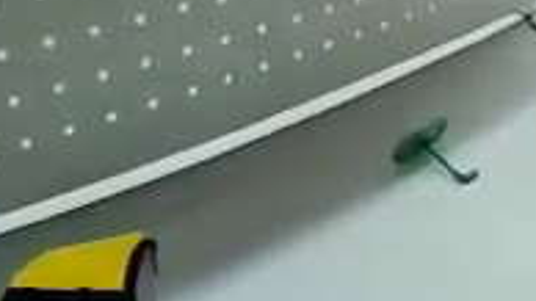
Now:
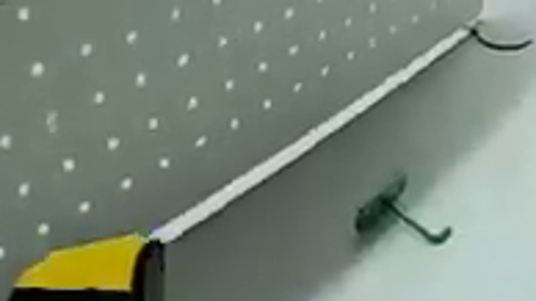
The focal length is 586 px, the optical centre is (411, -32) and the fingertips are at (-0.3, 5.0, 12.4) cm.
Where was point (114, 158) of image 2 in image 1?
[147, 74]
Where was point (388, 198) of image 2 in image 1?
[427, 139]
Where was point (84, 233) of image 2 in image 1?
[107, 145]
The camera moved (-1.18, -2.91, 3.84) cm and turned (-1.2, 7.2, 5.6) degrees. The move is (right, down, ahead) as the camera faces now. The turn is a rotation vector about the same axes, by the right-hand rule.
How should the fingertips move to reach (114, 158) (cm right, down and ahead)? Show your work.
In image 1: (147, 74)
Lens distortion: too large to triangulate
Depth ≈ 25.1 cm
Right of the camera ≈ -14.6 cm
Down from the camera ≈ 9.4 cm
From the fingertips = (right, down, depth) - fingertips = (-14.6, 9.4, 25.1) - (-0.3, 5.0, 12.4) = (-14.3, 4.4, 12.7) cm
Is that point where the fingertips would close? no
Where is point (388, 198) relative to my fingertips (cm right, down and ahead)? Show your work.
In image 1: (427, 139)
Lens distortion: too large to triangulate
Depth ≈ 31.7 cm
Right of the camera ≈ -1.3 cm
Down from the camera ≈ 13.1 cm
From the fingertips = (right, down, depth) - fingertips = (-1.3, 13.1, 31.7) - (-0.3, 5.0, 12.4) = (-1.0, 8.1, 19.3) cm
Is that point where the fingertips would close? no
